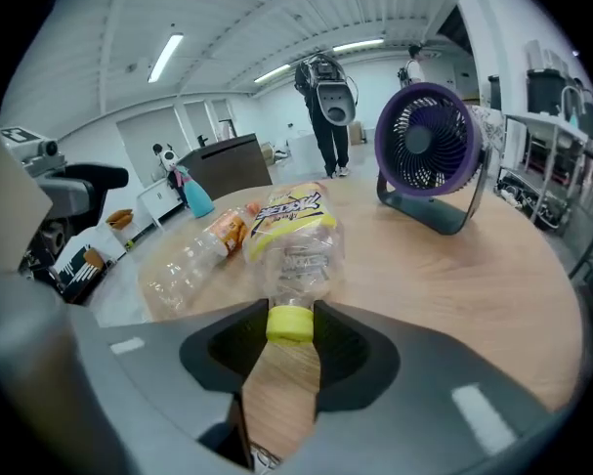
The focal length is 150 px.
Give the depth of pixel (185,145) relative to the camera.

That's 277.4 centimeters.

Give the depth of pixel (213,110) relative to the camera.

That's 306.9 centimeters.

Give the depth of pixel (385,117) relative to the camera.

That's 16.5 centimeters.

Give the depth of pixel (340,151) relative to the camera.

That's 149.8 centimeters.

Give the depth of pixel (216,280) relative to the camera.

That's 20.9 centimeters.

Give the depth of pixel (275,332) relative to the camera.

That's 8.8 centimeters.

